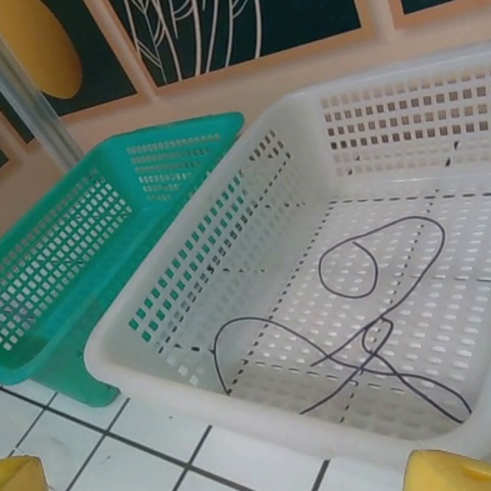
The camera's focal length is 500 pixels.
Q1. Measured only along the gripper's pointing direction, how far away from the fingertips is the white basket at <459, 139>? (Unit: cm) Use a full sentence.
A1. Counting only the direction the gripper points, the white basket at <459, 139> is ahead of the jaw tips by 37.2 centimeters.

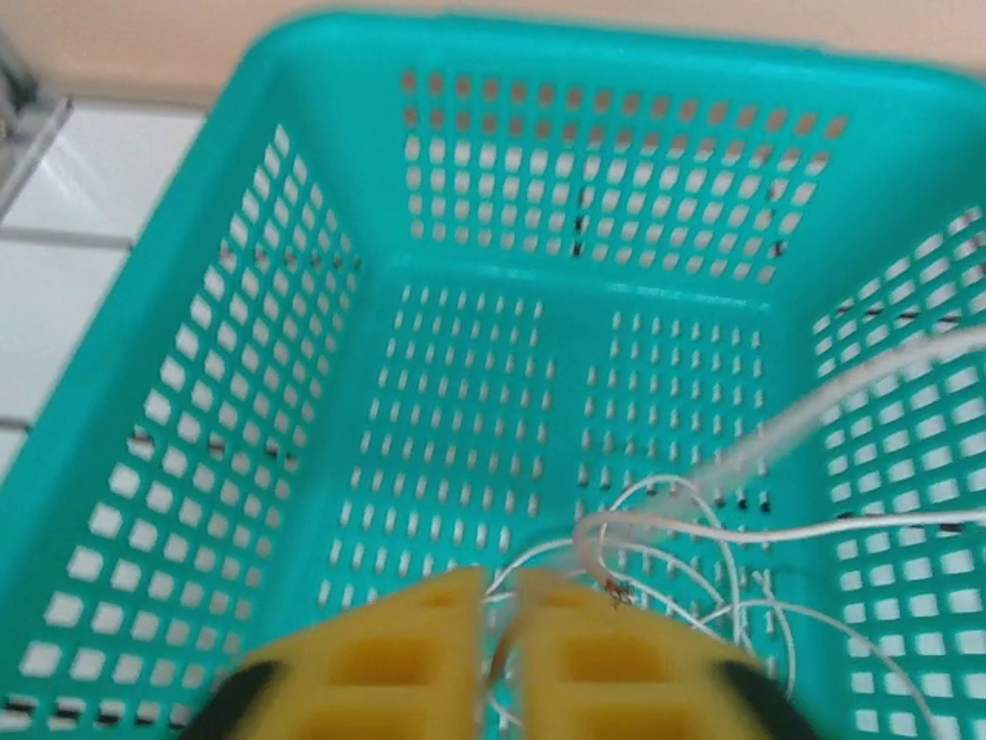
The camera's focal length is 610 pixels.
Q2. Measured only along the gripper's pointing direction, how far away from the fingertips is the teal basket at <464, 276>? (Unit: cm) Use a full sentence.
A2. Counting only the direction the gripper points, the teal basket at <464, 276> is ahead of the jaw tips by 20.9 centimeters.

